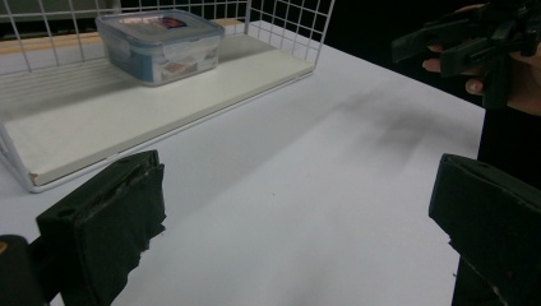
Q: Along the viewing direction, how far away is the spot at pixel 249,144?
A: Approx. 0.28 m.
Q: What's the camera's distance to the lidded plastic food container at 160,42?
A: Approx. 0.27 m.
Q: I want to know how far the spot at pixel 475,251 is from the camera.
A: Approx. 0.07 m.
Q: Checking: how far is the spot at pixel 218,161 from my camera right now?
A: Approx. 0.25 m.
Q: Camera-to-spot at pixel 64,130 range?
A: Approx. 0.22 m.
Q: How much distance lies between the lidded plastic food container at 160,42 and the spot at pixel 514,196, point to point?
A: Approx. 0.29 m.
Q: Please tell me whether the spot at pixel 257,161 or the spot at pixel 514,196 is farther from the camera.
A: The spot at pixel 257,161.
